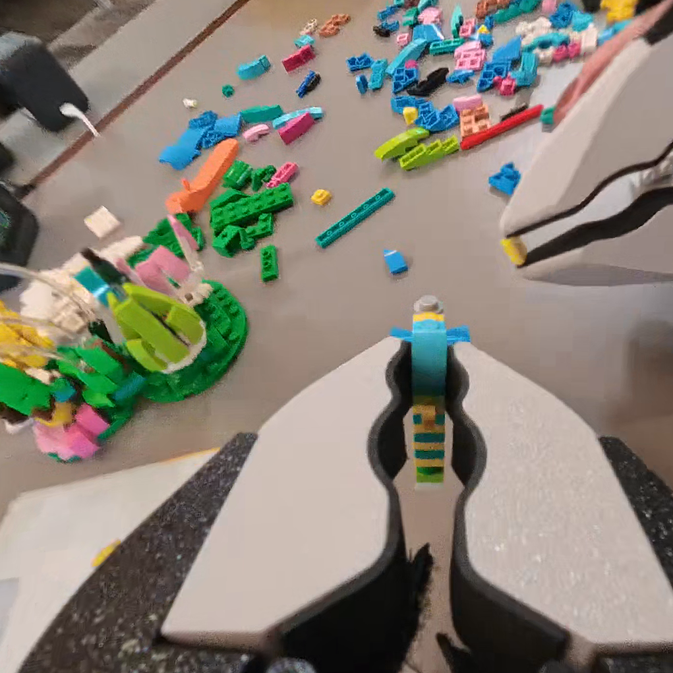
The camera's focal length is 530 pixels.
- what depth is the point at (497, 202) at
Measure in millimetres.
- 254 mm
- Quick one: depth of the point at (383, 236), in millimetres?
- 273 mm
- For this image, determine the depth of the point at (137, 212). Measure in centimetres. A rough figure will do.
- 39 cm
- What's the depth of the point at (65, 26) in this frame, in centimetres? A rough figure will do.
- 389 cm
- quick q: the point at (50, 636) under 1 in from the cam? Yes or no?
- No
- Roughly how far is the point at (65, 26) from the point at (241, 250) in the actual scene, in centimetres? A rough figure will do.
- 434 cm
